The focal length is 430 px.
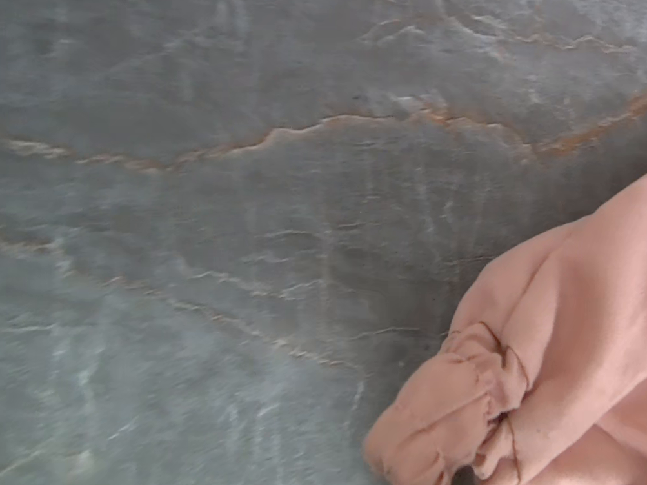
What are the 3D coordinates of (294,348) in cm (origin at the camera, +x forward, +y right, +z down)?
(14.8, -0.8, 3.2)

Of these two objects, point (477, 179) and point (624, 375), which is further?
point (477, 179)

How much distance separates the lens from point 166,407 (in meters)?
0.148

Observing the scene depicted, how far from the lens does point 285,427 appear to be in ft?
0.483

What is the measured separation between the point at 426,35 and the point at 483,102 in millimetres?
29

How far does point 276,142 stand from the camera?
151 millimetres

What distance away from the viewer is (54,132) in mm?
152

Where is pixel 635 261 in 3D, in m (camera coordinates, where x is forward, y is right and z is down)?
(0.117, 0.098, 0.005)

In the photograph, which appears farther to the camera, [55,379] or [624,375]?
[55,379]

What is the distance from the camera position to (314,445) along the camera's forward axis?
0.147 meters

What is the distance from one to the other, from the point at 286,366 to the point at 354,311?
27 mm

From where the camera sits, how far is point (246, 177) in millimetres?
151

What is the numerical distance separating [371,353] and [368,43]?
99 mm

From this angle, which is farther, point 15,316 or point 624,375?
point 15,316

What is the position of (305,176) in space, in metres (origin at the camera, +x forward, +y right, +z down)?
(0.150, -0.004, -0.020)

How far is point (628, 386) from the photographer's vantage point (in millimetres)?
117

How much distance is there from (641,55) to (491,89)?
68 mm

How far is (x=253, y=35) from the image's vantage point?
15.2cm

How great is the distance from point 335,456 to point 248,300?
5.6cm

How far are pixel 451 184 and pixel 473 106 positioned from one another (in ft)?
0.093

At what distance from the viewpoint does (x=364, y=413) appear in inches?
5.79
